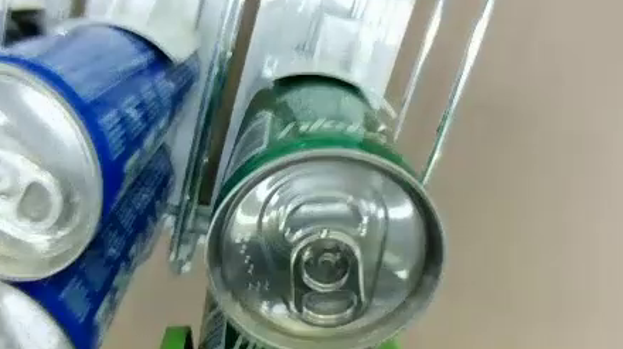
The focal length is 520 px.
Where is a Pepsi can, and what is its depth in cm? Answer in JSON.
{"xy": [17, 345], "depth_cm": 11.8}
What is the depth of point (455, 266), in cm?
27.5
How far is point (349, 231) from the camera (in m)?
0.096
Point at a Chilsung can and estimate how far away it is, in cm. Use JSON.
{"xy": [326, 247], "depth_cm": 9.6}
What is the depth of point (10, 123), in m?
0.097
